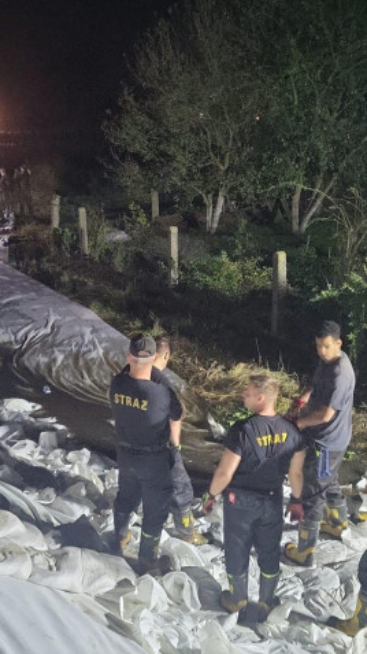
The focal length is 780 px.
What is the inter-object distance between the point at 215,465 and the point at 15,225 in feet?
34.0

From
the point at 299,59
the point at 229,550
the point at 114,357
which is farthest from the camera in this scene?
the point at 299,59

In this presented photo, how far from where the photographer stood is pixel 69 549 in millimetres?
3921

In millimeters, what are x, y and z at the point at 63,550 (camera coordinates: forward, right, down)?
(3891, -608, 1134)

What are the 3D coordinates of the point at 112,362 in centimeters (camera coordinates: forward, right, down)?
(854, -78, 39)

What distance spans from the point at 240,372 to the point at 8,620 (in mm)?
6295

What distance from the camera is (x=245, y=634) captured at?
13.1ft

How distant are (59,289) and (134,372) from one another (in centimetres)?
794

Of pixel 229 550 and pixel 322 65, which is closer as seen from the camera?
pixel 229 550

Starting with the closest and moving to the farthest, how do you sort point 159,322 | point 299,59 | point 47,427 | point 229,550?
point 229,550
point 47,427
point 159,322
point 299,59

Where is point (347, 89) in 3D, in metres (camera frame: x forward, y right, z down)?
(16.38, 3.36, -4.85)

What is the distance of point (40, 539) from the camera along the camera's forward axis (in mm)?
4073

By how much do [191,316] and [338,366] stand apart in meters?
5.91

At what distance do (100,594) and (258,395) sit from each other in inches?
53.3

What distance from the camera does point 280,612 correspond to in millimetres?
4305

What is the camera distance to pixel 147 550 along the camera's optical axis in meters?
4.82

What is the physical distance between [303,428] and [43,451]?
221cm

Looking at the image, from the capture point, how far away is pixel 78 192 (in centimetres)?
2301

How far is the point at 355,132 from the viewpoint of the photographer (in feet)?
52.9

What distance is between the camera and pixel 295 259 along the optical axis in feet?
43.5

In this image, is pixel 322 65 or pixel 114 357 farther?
pixel 322 65

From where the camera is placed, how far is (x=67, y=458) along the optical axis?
6.22 meters

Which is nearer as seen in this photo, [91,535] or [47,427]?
[91,535]
